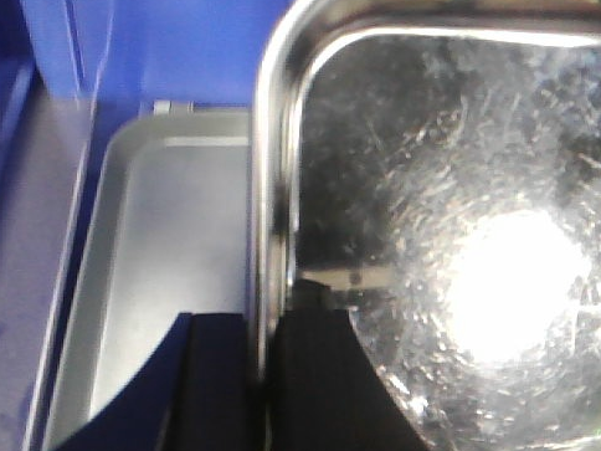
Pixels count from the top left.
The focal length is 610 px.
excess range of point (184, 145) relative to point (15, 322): 0.074 meters
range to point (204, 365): 0.095 meters
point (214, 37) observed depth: 0.318 meters
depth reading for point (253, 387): 0.094 meters
